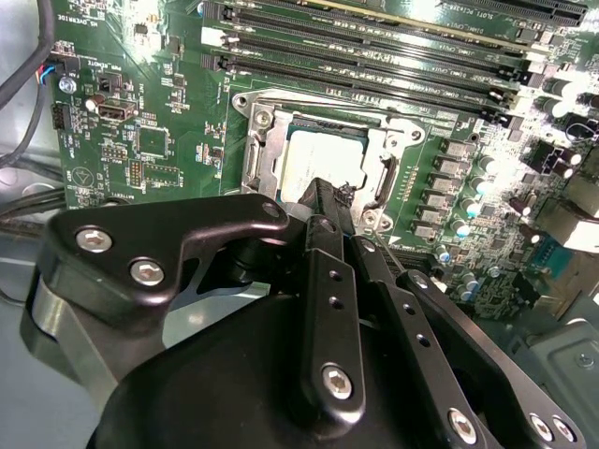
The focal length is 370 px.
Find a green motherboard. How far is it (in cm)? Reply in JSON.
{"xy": [493, 81], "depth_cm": 18.1}
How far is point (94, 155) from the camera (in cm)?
20.4
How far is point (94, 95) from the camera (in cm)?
18.2
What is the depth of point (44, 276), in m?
0.07
